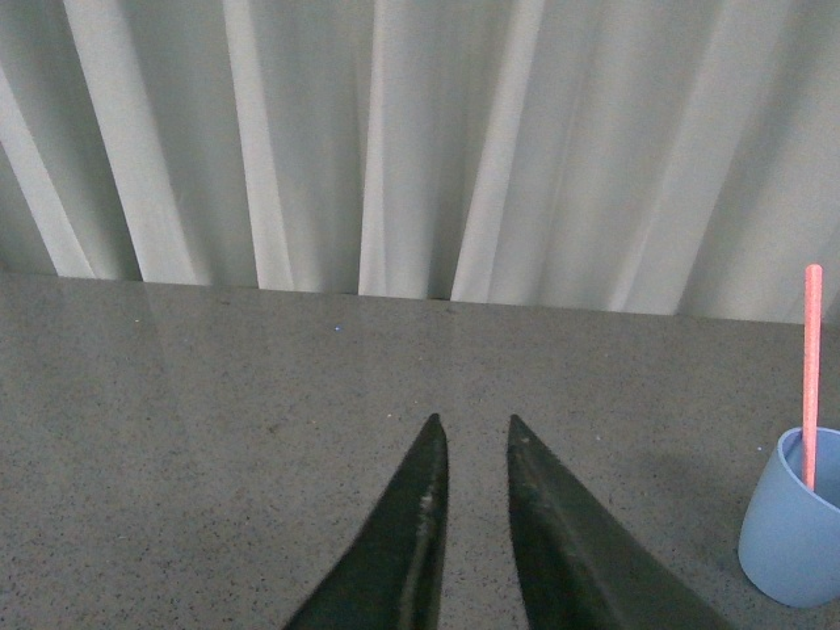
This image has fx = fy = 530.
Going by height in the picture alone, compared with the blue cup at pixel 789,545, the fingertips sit higher.
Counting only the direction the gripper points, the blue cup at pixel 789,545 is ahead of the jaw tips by 0.132m.
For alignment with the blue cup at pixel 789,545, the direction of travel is right.
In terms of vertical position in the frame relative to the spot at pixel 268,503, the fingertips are further up.
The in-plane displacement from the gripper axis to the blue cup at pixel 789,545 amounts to 0.221m to the right and 0.211m down.
